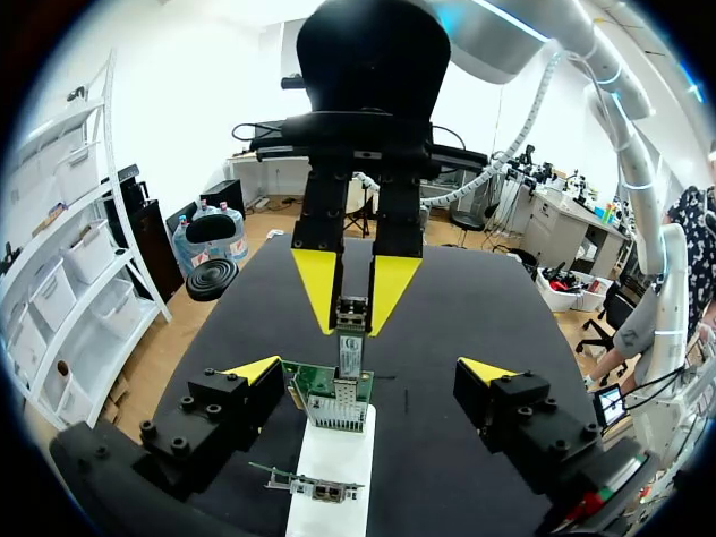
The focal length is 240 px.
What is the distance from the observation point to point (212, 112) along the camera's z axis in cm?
176.5

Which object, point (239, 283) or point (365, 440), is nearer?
point (365, 440)

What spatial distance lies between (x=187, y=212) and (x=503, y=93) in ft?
12.011

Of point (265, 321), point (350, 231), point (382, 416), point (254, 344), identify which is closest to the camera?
point (382, 416)

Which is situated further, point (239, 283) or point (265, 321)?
point (239, 283)

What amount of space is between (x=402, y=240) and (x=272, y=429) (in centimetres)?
26.9

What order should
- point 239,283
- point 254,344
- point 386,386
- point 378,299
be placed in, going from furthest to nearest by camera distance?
point 239,283
point 254,344
point 386,386
point 378,299

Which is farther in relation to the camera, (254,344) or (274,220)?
(274,220)

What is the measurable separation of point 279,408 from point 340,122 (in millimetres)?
305

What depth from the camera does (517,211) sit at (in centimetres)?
210.3

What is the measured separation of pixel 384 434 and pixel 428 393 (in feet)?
0.272

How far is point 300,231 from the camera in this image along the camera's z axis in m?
0.111

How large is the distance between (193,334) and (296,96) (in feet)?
9.263

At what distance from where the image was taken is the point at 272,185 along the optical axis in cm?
309.2

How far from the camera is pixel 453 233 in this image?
8.041ft

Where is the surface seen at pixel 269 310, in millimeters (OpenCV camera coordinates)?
(-156, 73, 392)

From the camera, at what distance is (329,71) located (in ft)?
0.286

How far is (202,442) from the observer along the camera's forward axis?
3.8 centimetres

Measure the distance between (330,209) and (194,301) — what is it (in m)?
1.806

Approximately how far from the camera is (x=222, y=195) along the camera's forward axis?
1.964 metres

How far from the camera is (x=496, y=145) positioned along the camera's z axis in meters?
2.255

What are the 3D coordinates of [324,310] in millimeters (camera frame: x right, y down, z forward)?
(-15, 19, 107)

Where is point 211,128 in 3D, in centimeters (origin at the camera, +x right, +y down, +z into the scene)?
(-156.3, -147.9, 184.3)
